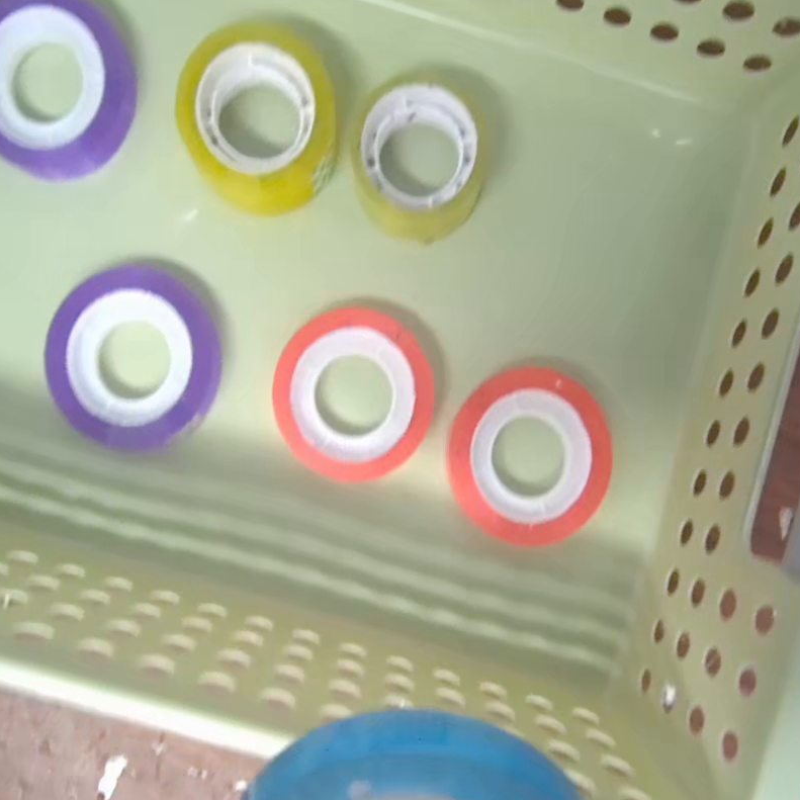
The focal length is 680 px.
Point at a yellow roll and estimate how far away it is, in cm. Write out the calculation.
Position in the image: (255, 53)
Edges: (181, 134), (335, 104)
Apparent span = √((335 - 181)² + (134 - 104)²) = 157 px
True span ≈ 5.0 cm
Depth = focal length × true span / apparent span = 680 × 5.0 / 157 = 21.7 cm
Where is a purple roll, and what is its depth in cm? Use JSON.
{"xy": [39, 14], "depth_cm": 21.9}
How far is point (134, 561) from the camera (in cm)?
23.3
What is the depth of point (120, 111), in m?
0.23
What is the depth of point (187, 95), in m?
0.21
